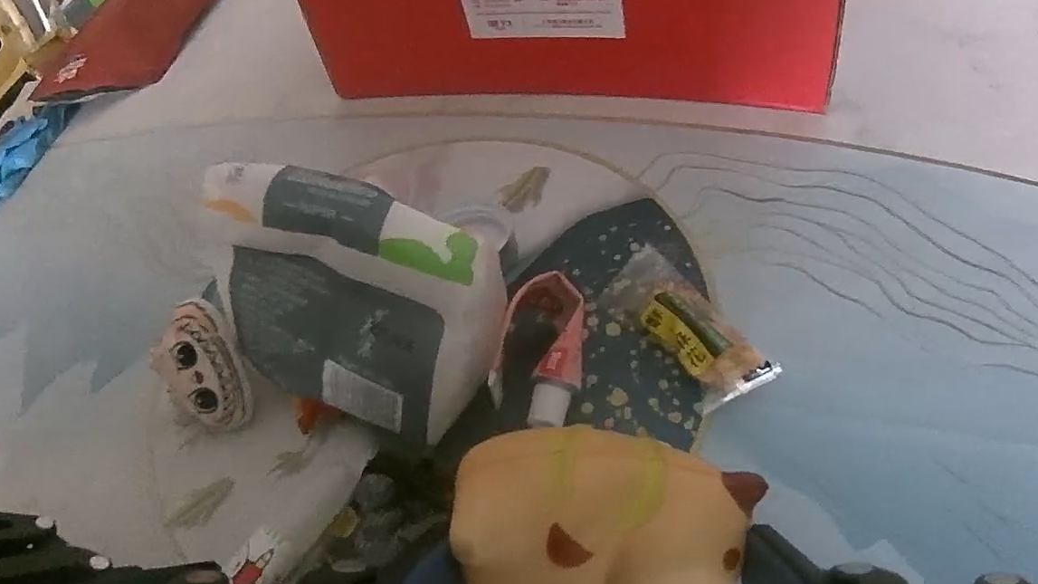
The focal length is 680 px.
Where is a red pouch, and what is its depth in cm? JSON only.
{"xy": [139, 14], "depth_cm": 44.8}
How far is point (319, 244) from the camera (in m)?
0.189
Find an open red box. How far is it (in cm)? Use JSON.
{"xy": [583, 4], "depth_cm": 27.7}
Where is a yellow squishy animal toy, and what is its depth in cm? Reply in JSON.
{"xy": [593, 531], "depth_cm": 13.1}
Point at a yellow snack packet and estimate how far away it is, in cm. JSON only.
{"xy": [698, 330], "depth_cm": 22.3}
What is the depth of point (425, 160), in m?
0.315
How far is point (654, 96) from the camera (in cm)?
31.9
